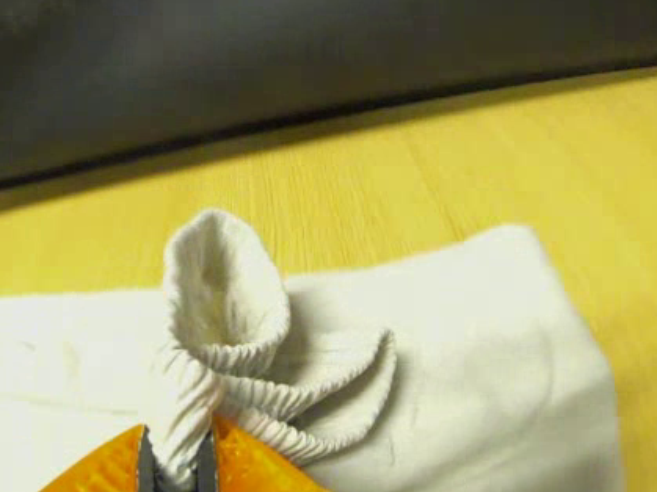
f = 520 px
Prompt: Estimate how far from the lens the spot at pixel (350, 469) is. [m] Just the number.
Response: 0.132

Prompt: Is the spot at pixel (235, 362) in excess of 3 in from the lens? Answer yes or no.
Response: Yes.

